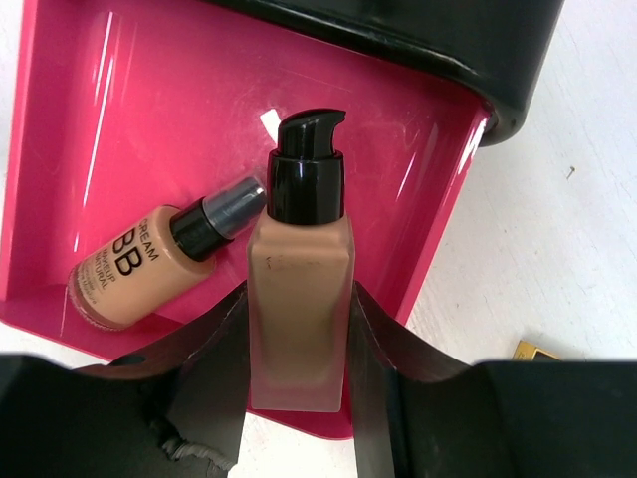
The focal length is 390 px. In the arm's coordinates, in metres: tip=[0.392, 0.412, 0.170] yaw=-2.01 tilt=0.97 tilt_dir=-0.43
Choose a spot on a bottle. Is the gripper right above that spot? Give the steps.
Bottle: pixel (299, 289)
Going straight down, the gripper lands at: (302, 288)
Offset right in the image ~ 0.001 m
Offset up in the image ~ 0.000 m
Image right, in the arm's axes = (cos(yaw), sin(yaw)) = (cos(-2.01), sin(-2.01)) = (-0.425, -0.905)
Image up, in the arm's axes = (-sin(yaw), cos(yaw)) = (0.905, -0.425)
Move = offset right * image right + offset up * image up = 0.001 * (-0.425, -0.905) + 0.000 * (0.905, -0.425) = (0.000, -0.001) m
Goal = tip + move = (0.392, 0.412) + (0.000, -0.001) = (0.392, 0.411) m
Distance to move = sqrt(0.000**2 + (-0.001)**2) = 0.001 m
Lined up (within 0.02 m)? 0.001 < 0.02, so yes
